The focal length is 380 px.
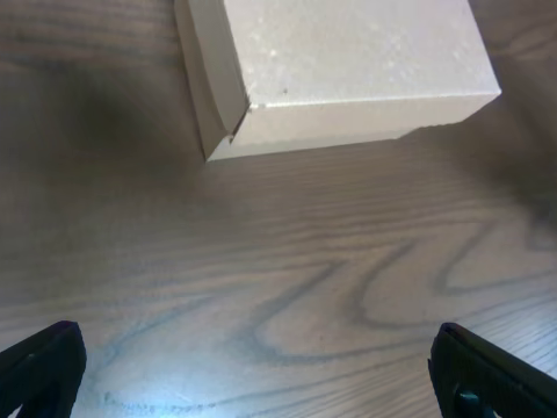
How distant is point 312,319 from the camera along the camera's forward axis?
0.980ft

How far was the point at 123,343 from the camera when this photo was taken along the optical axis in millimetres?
240

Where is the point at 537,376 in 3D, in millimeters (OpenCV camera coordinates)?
(46, 30, 69)

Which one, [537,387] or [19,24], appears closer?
[537,387]

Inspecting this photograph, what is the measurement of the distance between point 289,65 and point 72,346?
17.1 centimetres

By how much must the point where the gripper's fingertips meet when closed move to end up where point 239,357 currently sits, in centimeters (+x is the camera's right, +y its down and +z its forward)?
(-2.1, 7.3, 17.5)

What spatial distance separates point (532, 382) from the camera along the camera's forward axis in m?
0.068

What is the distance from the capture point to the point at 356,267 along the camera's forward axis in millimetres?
325

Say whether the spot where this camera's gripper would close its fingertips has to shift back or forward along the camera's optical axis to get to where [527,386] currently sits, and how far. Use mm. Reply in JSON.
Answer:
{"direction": "back", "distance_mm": 28}

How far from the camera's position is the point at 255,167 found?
30.4cm

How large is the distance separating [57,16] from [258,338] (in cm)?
27.6

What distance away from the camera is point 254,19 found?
0.203m

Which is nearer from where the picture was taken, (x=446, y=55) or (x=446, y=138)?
(x=446, y=55)

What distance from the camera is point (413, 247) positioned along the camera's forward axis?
354mm

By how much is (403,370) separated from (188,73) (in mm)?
301

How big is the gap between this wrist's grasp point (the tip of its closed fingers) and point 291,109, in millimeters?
141

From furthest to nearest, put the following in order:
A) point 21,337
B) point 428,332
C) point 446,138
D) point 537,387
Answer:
point 446,138 > point 428,332 > point 21,337 > point 537,387

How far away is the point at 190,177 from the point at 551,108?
46.4 centimetres

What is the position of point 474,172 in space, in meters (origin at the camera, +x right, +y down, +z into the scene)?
(0.203, -0.038, 0.406)

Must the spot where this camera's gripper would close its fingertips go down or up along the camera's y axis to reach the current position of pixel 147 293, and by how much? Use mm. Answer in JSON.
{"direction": "down", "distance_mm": 24}

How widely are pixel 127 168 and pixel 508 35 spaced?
1.584 ft

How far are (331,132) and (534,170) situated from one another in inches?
12.74

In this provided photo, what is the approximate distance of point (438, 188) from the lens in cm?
38.0

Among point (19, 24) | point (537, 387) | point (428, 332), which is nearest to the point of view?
point (537, 387)

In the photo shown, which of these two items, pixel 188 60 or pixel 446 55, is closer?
pixel 446 55

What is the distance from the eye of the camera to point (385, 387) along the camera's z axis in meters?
0.314

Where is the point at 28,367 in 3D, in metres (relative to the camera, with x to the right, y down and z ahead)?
(-0.048, 0.031, 0.069)
